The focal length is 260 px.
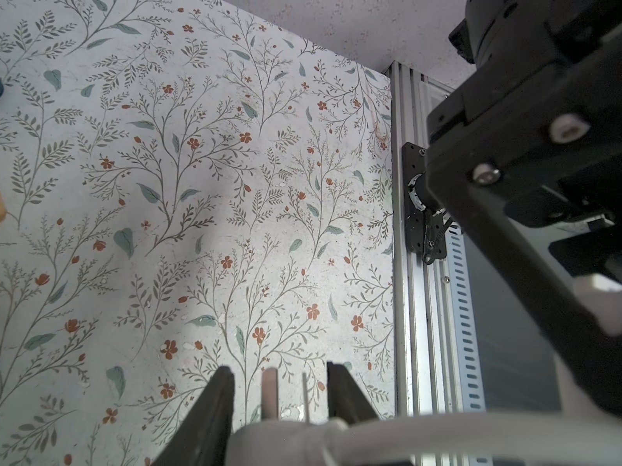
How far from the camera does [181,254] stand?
0.953 feet

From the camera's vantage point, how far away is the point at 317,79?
1.542ft

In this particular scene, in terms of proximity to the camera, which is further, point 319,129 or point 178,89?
point 319,129

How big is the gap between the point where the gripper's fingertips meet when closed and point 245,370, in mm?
214

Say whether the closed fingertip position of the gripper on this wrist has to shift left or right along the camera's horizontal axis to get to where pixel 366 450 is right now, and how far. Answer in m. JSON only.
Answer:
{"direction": "right", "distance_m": 0.020}

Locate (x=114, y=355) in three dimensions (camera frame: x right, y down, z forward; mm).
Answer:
(-191, 112, 239)

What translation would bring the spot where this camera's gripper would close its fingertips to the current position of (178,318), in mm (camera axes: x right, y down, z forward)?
(-134, 37, 174)

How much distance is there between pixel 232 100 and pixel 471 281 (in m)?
0.472

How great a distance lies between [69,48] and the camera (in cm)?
31.5

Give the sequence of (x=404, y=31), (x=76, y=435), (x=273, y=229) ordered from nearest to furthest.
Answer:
(x=76, y=435) → (x=273, y=229) → (x=404, y=31)

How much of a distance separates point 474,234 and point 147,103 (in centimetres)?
40.0

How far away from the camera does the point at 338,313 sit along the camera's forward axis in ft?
1.124

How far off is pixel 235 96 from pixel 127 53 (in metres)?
0.155

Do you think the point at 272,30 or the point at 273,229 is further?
the point at 272,30

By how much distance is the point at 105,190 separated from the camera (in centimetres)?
28.0

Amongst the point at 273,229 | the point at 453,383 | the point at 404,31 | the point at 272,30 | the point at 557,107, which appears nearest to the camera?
the point at 557,107

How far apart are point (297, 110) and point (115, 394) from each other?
41.9 cm

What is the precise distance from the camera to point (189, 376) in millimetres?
258

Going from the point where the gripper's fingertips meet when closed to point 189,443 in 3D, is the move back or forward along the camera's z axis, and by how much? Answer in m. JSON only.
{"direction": "back", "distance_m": 0.036}

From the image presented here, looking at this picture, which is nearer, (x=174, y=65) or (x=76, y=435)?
(x=76, y=435)

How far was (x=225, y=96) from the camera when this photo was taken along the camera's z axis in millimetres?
382

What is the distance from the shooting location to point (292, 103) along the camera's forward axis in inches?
16.87

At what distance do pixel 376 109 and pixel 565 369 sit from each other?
0.507m

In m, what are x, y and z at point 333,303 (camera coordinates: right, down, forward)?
(0.027, 0.086, 0.344)

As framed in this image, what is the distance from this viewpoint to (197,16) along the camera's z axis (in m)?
0.411

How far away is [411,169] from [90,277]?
48.3 cm

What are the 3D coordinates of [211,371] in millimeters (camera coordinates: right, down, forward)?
(-105, 136, 266)
